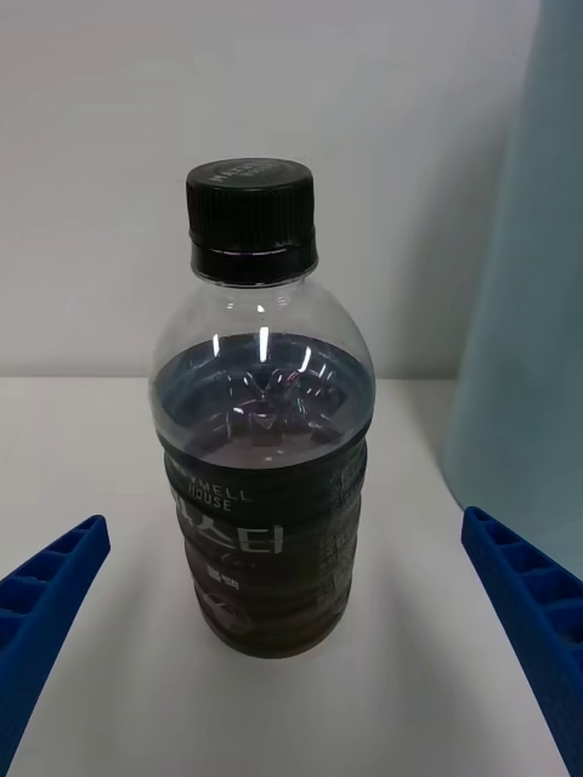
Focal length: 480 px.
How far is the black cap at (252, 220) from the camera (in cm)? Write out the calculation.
Physical span ≈ 2.9 cm
Opposite edges: (190, 224), (313, 218)
Span in pixels = sqrt((313 - 190)^2 + (224 - 218)^2) = 123 px
Depth = focal length * physical span / span in pixels = 480 * 2.9 / 123 = 11.3 cm
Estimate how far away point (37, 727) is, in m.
0.173
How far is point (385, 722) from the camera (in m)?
0.175
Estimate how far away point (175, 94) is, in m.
0.262
